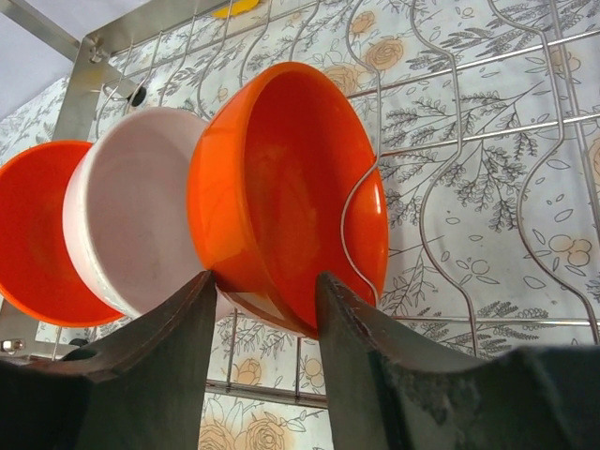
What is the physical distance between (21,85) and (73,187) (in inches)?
19.89

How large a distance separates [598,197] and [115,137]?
8.86 inches

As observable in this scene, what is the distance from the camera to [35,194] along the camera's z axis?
8.88 inches

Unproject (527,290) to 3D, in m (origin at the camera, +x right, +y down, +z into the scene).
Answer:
(0.108, 0.031, 0.202)

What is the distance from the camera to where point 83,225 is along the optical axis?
154 mm

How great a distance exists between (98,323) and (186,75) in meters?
0.262

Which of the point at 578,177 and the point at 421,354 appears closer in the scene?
the point at 421,354

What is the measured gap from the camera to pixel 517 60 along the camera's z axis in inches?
9.63

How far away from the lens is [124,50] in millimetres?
369

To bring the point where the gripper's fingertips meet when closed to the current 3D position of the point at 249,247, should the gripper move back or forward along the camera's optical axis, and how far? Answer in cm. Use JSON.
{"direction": "back", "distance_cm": 2.6}

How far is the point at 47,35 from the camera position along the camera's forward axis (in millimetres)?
340

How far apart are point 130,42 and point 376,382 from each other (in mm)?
392

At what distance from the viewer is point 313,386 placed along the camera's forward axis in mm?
231

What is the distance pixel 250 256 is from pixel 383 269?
0.109 meters

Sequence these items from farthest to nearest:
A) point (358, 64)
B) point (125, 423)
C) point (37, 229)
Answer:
point (358, 64) → point (37, 229) → point (125, 423)

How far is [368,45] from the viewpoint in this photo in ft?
0.982

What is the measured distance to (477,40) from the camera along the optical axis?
26.1 centimetres

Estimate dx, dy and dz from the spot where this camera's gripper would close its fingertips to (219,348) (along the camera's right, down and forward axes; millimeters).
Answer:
(-41, 63, 119)

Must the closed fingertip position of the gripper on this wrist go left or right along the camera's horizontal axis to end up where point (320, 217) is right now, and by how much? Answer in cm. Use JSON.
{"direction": "right", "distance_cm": 2.3}

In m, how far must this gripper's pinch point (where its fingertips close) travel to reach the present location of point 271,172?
0.056

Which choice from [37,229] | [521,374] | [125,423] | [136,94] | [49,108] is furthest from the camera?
[49,108]

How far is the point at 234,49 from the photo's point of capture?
14.57 inches

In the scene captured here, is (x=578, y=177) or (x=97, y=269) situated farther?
(x=578, y=177)

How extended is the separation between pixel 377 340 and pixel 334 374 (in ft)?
0.111

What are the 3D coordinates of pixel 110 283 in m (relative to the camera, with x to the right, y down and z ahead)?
(-0.077, 0.024, 0.158)

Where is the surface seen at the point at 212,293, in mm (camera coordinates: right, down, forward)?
(-31, 24, 140)

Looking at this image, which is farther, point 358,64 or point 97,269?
point 358,64
